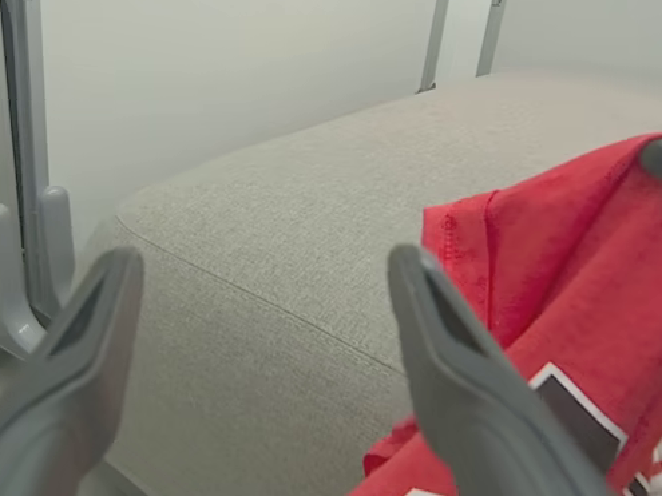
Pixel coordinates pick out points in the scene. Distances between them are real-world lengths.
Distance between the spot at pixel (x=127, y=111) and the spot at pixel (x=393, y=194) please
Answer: 0.466m
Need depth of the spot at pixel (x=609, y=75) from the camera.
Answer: 1.206m
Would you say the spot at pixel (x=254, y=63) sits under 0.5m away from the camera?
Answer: no
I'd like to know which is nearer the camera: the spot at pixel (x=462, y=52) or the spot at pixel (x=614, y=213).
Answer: the spot at pixel (x=614, y=213)
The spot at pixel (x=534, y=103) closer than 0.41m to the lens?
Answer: no
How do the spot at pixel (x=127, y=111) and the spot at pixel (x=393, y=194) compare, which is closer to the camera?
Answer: the spot at pixel (x=393, y=194)
